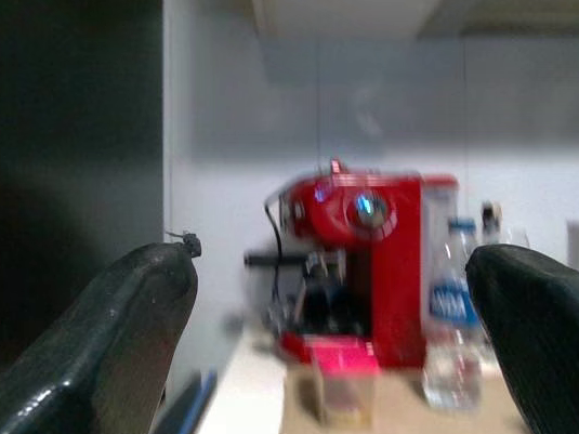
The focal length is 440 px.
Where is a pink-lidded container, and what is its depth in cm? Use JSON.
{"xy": [346, 370], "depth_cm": 41.8}
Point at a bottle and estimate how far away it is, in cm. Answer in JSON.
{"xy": [452, 327], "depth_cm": 44.8}
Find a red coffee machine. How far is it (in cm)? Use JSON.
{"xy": [385, 219], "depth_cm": 57.2}
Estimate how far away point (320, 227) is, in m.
0.566
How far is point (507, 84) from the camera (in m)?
0.826
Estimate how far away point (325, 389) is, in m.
0.421
